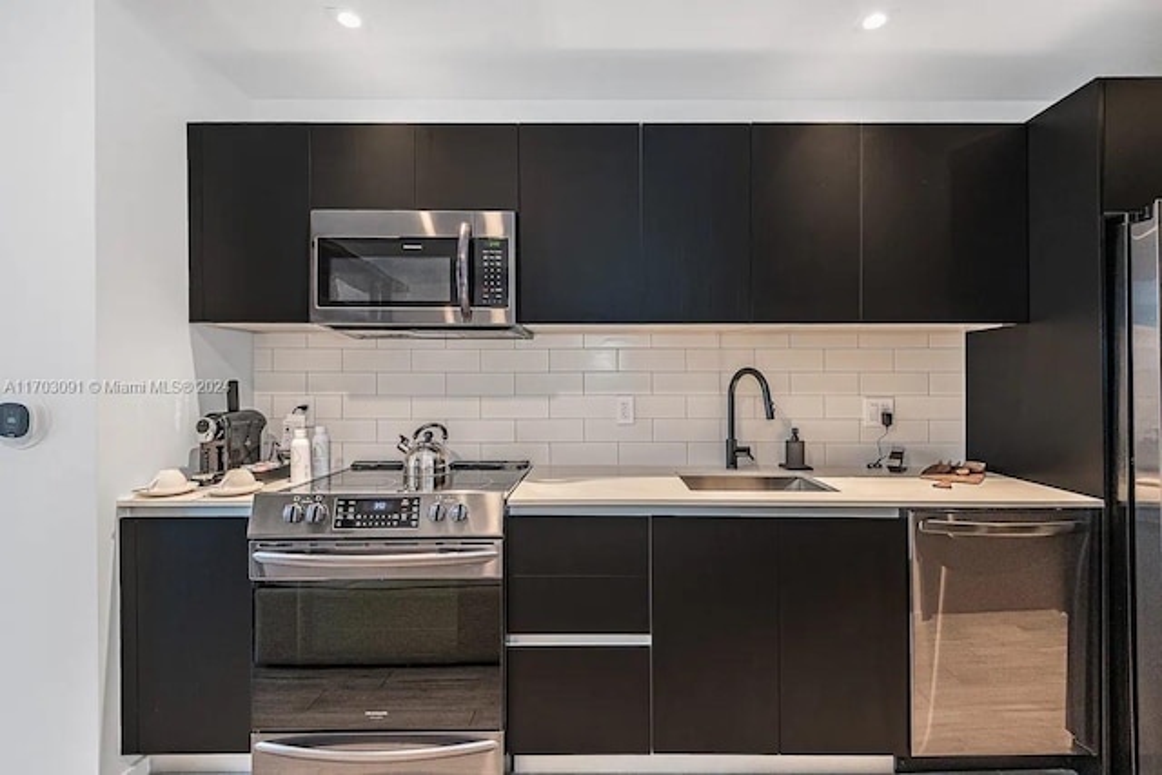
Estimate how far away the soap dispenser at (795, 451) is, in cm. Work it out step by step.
Opposite edges: (791, 427), (803, 470)
True size ≈ 16.8 cm
Size in pixels = √((803 − 791)² + (470 − 427)²) = 45 px
Focal length ≈ 730 px
Depth = focal length × true size / size in pixels = 730 × 16.8 / 45 = 272.5 cm
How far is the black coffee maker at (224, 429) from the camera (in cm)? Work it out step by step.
Opposite edges: (228, 380), (228, 470)
True size ≈ 30.1 cm
Size in pixels = 470 − 380 = 90 px
Depth = focal length × true size / size in pixels = 730 × 30.1 / 90 = 244.1 cm
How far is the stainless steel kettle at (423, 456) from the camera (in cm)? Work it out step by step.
Opposite edges: (424, 423), (424, 491)
True size ≈ 22.1 cm
Size in pixels = 491 − 423 = 68 px
Depth = focal length × true size / size in pixels = 730 × 22.1 / 68 = 237.3 cm
